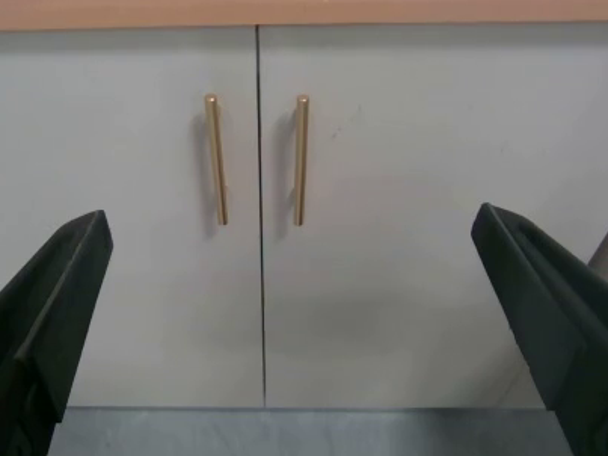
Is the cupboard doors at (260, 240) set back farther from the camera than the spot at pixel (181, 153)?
Yes
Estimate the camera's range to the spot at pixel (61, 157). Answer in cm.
47.2 cm or so.
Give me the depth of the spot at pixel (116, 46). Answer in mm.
Roughly 401 mm from the viewpoint.
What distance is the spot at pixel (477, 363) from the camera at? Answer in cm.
Depth: 79.4 cm.
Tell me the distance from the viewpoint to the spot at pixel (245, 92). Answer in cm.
It's about 44.1 cm away.
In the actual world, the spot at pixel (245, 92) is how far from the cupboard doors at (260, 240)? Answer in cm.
Roughly 19.0 cm.
